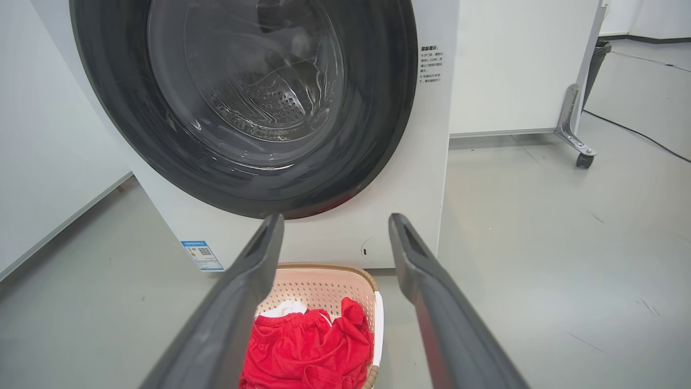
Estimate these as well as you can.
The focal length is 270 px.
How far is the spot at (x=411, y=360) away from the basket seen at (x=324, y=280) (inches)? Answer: Roughly 8.5 inches.
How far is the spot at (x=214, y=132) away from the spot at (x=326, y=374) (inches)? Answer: Roughly 18.1 inches.
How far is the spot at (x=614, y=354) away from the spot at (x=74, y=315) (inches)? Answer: Roughly 49.5 inches.
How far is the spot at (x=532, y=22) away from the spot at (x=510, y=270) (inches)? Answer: Roughly 30.4 inches.
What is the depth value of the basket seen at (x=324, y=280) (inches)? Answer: Somewhere near 20.5 inches.
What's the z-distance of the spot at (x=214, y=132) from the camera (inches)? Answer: 18.9 inches or so.
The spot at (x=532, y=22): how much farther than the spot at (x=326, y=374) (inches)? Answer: The spot at (x=532, y=22) sits 14.5 inches further back.
